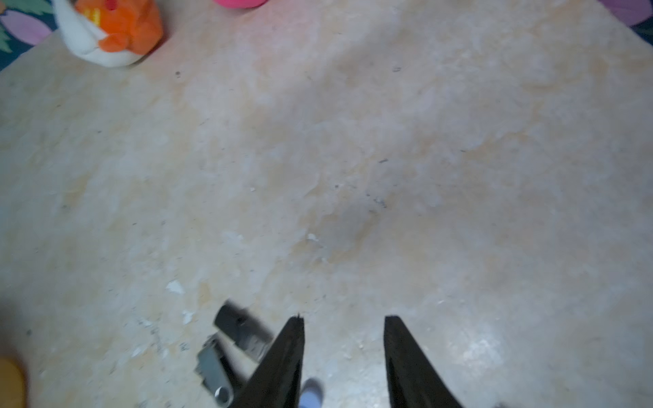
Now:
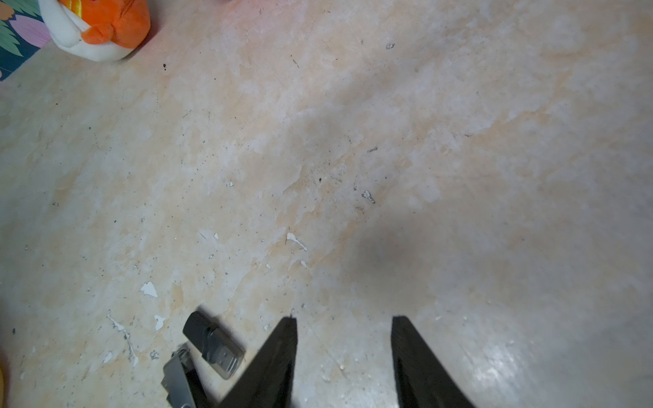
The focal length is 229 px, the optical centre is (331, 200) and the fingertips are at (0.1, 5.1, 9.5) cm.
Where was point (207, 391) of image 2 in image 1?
[238, 374]
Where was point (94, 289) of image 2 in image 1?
[116, 288]
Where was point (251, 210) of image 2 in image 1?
[273, 214]
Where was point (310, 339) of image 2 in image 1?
[331, 325]
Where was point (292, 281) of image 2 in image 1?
[314, 275]
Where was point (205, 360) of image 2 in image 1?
[237, 347]
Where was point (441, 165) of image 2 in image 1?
[441, 176]
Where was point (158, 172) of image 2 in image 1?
[177, 177]
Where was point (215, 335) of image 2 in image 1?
[245, 325]
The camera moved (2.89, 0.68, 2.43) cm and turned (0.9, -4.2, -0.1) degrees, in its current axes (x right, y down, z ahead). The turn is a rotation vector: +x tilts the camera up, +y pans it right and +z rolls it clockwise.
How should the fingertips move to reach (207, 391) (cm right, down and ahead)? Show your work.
Same point in image 1: (238, 374)
Lens distortion: small
Corrected for the turn = (238, 374) rotated by (-0.9, 4.2, 0.1) degrees = (256, 375)
Parallax in x = 256 - 207 = 49 px
Pixels from centre = 256 - 331 = -75 px
Depth = (focal length * move right - pixels from centre * move ahead) / parallax = (229 * 2.89 - (-75) * 2.43) / 49 = (661.81 - (-182.25)) / 49 = 844.06 / 49 = 17.2 cm
Right of the camera ≈ -9.4 cm
Down from the camera ≈ 13.4 cm
Offset = (right, down, depth) - fingertips = (-9.4, 13.4, 17.2) - (0.1, 5.1, 9.5) = (-9.5, 8.3, 7.7) cm
Between the fingers? no
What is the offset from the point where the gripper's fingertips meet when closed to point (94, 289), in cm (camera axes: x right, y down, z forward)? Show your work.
Same point in image 1: (116, 288)
Lens distortion: small
Corrected for the turn = (116, 288) rotated by (-0.9, 4.2, 0.1) degrees = (144, 286)
Parallax in x = 144 - 94 = 50 px
Pixels from centre = 144 - 331 = -187 px
Depth = (focal length * move right - pixels from centre * move ahead) / parallax = (229 * 2.89 - (-187) * 2.43) / 50 = (661.81 - (-454.41)) / 50 = 1116.22 / 50 = 22.3 cm
Right of the camera ≈ -23.3 cm
Down from the camera ≈ 8.1 cm
Offset = (right, down, depth) - fingertips = (-23.3, 8.1, 22.3) - (0.1, 5.1, 9.5) = (-23.4, 3.0, 12.8) cm
Between the fingers? no
